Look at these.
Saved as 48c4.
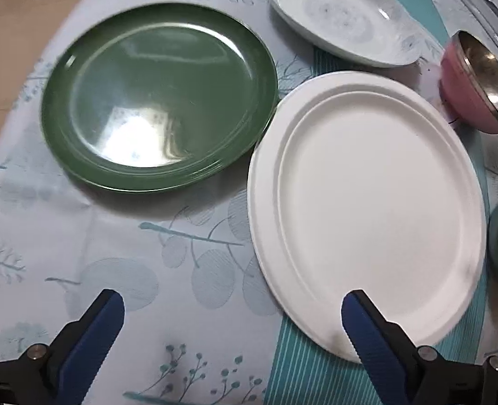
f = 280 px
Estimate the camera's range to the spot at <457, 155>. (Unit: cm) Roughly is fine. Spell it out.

Twenty-one centimetres

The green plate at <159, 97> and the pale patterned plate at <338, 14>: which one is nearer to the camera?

The green plate

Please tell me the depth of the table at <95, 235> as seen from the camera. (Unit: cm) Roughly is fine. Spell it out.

Seventeen centimetres

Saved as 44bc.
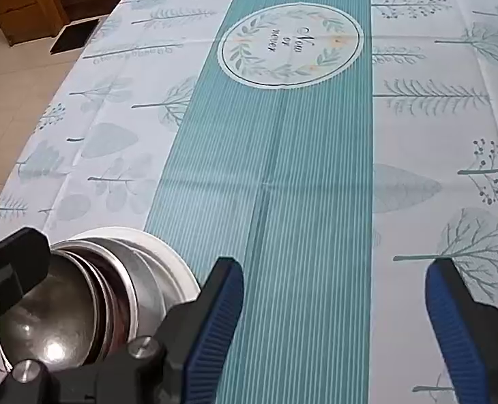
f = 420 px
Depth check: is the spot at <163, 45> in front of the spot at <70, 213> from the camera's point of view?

No

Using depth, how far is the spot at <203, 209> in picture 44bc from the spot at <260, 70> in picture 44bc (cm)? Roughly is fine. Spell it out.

Twenty-one centimetres

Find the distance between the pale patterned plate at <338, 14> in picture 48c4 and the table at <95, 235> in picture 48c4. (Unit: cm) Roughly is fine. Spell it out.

Twenty-nine centimetres

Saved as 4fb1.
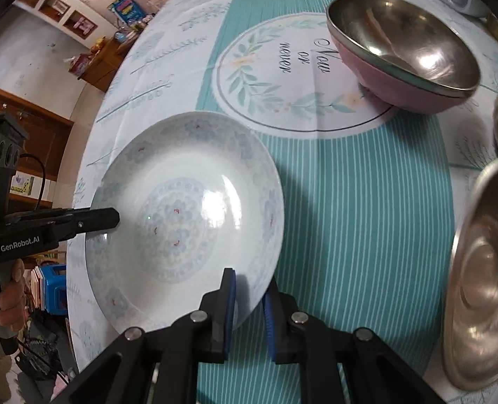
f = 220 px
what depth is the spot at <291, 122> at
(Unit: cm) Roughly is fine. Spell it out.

Sixteen centimetres

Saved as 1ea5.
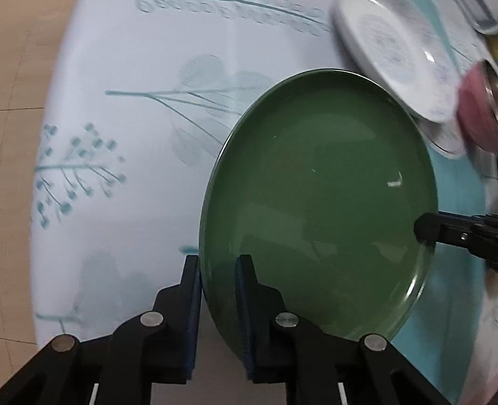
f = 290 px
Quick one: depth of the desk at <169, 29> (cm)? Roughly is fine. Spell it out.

Fifteen centimetres

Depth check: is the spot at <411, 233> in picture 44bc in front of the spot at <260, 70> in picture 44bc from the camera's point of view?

Yes

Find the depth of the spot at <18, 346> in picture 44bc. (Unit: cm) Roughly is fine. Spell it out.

Twenty-nine centimetres

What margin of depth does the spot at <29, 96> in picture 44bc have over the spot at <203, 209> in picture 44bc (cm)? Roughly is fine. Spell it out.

One hundred forty-nine centimetres

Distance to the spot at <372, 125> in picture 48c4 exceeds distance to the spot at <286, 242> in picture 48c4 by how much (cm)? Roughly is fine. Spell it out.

Four centimetres

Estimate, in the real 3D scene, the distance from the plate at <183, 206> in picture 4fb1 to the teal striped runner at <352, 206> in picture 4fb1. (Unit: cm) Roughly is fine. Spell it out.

Twelve centimetres

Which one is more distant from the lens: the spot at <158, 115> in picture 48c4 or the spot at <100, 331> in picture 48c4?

The spot at <158, 115> in picture 48c4

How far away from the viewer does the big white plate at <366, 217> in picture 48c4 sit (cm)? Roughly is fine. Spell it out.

Twenty centimetres

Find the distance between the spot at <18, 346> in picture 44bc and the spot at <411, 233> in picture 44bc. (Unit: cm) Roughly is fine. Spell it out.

Thirty-five centimetres

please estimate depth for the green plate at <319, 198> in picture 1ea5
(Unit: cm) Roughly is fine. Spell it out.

Fourteen centimetres

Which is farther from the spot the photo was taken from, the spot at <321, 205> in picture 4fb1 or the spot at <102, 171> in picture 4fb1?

The spot at <102, 171> in picture 4fb1

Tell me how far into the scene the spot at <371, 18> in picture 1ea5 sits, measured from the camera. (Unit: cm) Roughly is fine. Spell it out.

Twenty-three centimetres

